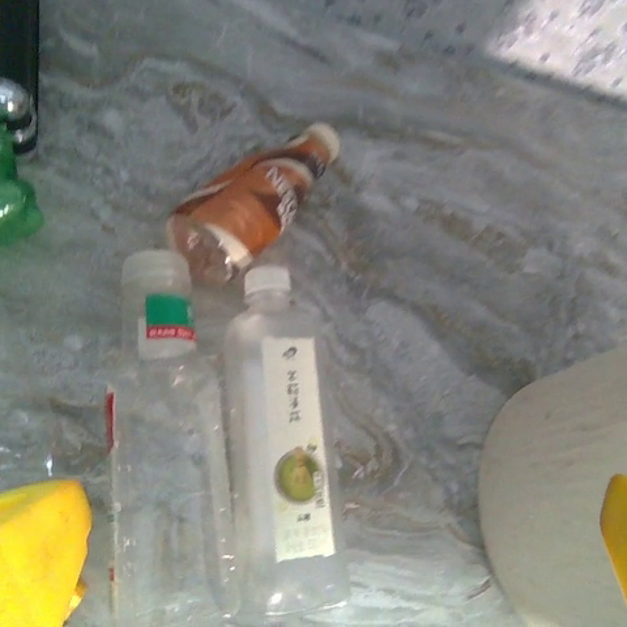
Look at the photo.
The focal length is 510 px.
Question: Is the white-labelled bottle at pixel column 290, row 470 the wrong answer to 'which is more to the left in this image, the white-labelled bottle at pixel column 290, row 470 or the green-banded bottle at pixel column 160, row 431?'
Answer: yes

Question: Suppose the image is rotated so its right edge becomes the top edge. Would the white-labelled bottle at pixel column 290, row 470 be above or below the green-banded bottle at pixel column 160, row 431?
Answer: above

